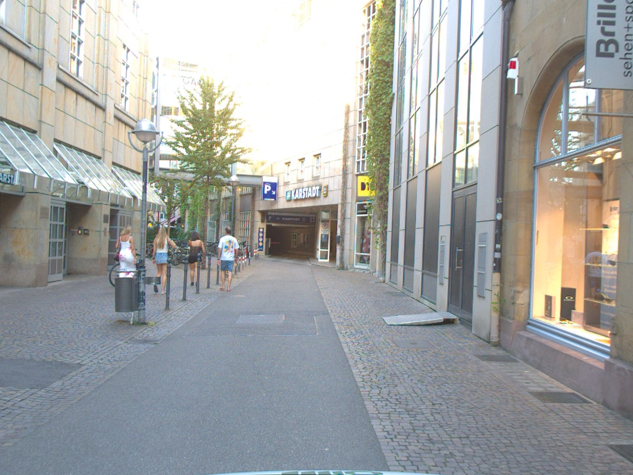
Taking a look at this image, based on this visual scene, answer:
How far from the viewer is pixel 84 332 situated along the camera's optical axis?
10120 millimetres

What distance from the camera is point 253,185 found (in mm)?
45633

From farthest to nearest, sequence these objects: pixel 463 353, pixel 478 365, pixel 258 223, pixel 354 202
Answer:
1. pixel 258 223
2. pixel 354 202
3. pixel 463 353
4. pixel 478 365

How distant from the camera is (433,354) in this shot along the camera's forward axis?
853cm

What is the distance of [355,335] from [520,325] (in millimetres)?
2491

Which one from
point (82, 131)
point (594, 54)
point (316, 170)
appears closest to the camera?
point (594, 54)

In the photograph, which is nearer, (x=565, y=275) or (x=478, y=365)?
(x=478, y=365)

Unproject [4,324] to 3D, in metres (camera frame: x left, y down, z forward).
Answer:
(5.09, 1.36, 10.30)

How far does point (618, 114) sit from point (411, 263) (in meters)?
12.5

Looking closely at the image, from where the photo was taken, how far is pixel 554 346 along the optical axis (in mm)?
7754

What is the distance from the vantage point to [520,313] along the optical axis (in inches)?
355

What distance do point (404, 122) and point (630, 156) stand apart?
46.3 feet

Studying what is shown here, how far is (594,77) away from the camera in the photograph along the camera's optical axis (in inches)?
220

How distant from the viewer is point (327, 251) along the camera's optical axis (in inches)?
1855

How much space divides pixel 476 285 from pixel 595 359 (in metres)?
3.86

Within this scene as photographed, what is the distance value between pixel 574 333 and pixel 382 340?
294cm

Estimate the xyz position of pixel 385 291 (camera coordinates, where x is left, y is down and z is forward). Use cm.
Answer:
(-198, 147, 1832)

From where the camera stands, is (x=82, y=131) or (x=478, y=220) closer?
(x=478, y=220)

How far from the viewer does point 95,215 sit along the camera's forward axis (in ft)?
71.2

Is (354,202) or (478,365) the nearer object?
(478,365)

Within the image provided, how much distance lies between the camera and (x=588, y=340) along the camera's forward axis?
7.26 meters

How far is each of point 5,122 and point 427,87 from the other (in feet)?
33.5

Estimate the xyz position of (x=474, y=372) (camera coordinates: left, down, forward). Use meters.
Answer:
(-1.85, 1.50, 7.52)
